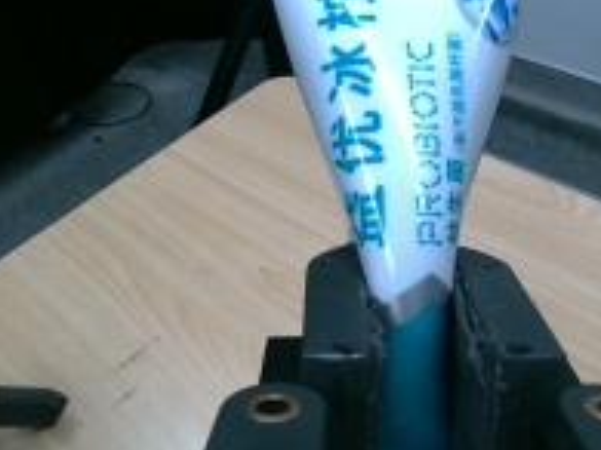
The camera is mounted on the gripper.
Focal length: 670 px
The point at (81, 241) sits 48.5 cm from the camera.
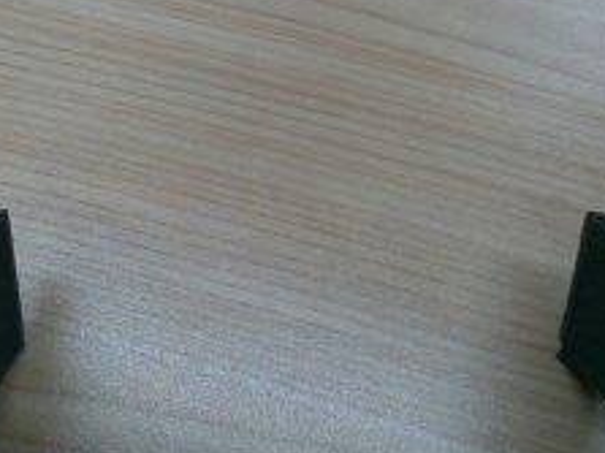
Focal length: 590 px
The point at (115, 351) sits 9.5 cm from the camera.
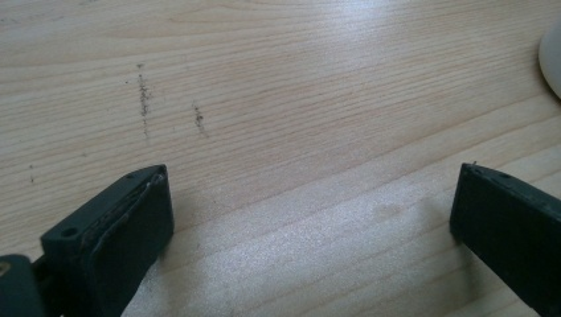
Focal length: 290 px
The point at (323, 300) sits 8.9 cm from the camera.
